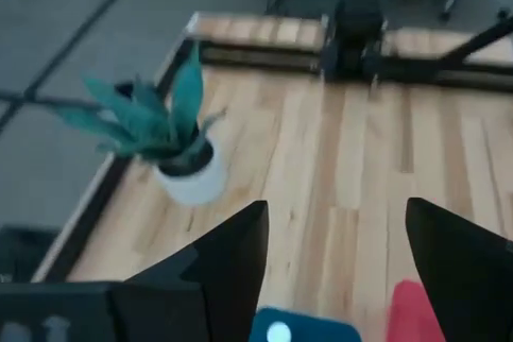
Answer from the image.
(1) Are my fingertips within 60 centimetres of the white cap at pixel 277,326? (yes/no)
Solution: Yes
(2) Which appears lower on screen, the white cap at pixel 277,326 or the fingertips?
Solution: The white cap at pixel 277,326
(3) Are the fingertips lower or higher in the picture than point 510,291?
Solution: Higher
